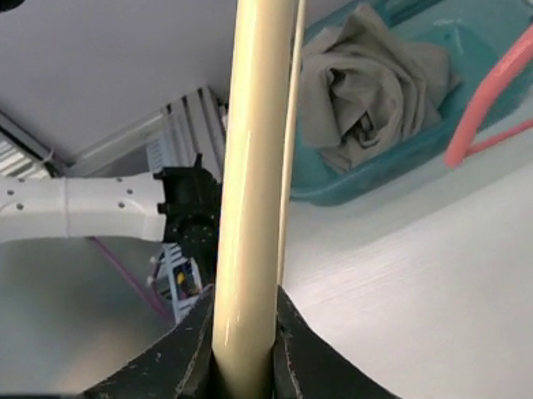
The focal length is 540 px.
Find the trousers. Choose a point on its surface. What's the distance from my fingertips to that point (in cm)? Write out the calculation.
Where the fingertips would meet: pixel (244, 295), depth ≈ 14.9 cm
Trousers: pixel (367, 82), depth ≈ 56.5 cm
Ahead = object depth - fingertip depth = 56.5 - 14.9 = 41.6 cm
Right of the fingertips ≈ 12.0 cm
Down from the fingertips ≈ -16.9 cm
Total distance = √(ahead² + right² + down²) = √(41.6² + 12.0² + (-16.9)²) = 46.5 cm
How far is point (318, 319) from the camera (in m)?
0.617
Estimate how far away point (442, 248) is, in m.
0.592
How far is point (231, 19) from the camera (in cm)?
78.7
